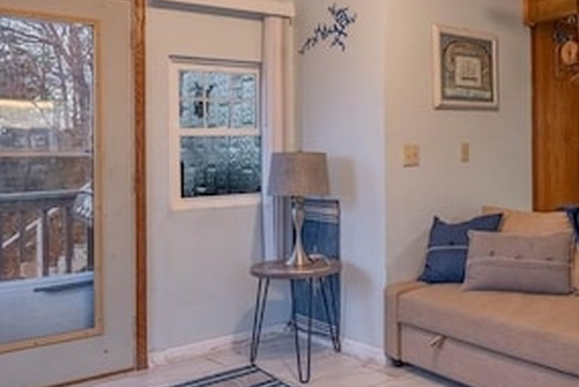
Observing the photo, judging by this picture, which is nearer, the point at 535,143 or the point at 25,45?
the point at 25,45

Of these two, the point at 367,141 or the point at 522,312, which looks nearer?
the point at 522,312

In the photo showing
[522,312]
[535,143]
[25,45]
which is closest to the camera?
[522,312]

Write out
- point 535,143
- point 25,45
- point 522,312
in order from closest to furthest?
1. point 522,312
2. point 25,45
3. point 535,143

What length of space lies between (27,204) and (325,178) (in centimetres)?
149

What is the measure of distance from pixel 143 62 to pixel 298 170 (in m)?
1.06

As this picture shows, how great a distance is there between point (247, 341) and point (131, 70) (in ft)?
5.84

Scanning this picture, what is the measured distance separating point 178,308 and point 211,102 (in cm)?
123

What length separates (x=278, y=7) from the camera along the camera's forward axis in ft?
12.6

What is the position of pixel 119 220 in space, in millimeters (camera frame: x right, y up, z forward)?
(-882, -135, 3598)

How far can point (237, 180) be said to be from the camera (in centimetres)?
397

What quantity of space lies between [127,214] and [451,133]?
1906mm

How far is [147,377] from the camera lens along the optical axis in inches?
141

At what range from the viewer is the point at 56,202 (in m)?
3.47

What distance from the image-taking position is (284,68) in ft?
12.8

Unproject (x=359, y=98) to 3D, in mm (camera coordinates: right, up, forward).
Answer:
(417, 551, 3462)

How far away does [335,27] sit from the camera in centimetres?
362

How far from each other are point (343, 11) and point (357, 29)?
0.19 metres

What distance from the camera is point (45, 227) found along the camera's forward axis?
346 centimetres

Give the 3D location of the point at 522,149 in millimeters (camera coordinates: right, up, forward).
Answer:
(1625, 302, 3977)

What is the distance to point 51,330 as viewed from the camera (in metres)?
3.51

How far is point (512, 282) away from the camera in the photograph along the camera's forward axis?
2991 millimetres

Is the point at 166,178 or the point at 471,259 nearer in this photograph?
the point at 471,259
